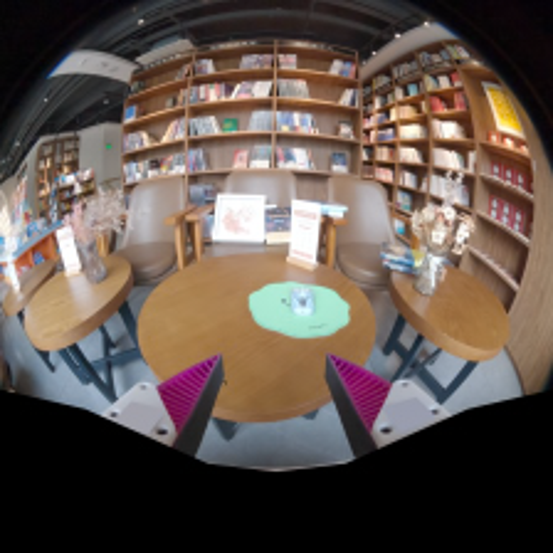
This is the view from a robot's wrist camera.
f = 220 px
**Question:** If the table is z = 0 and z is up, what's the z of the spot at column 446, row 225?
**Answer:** 246 mm

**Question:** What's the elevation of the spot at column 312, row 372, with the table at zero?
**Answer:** 0 mm

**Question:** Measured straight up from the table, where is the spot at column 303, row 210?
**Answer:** 187 mm

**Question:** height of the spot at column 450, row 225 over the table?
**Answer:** 249 mm

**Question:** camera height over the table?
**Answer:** 325 mm

